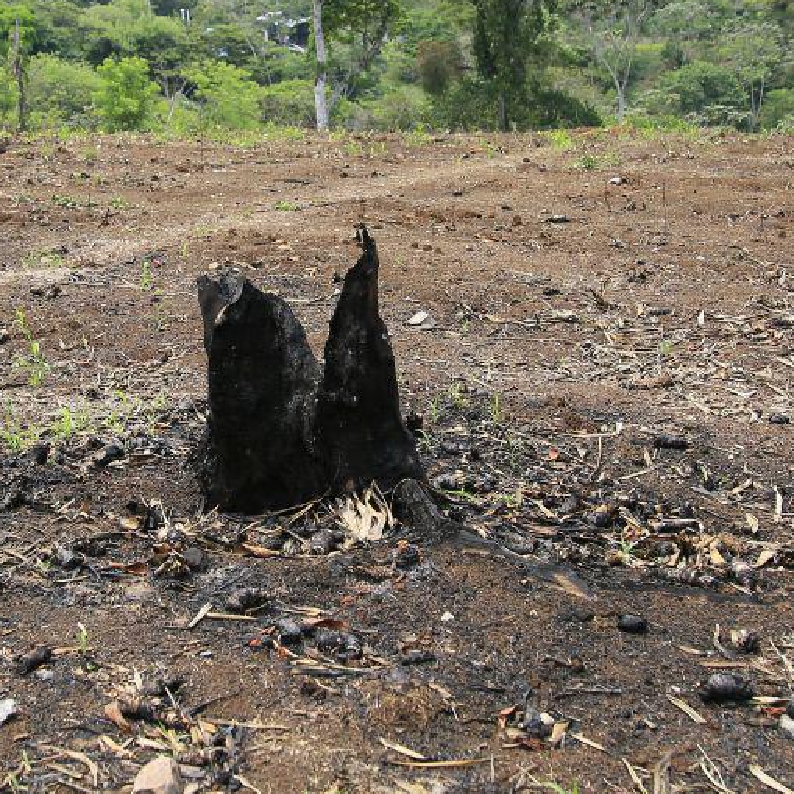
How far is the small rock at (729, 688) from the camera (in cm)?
183.3
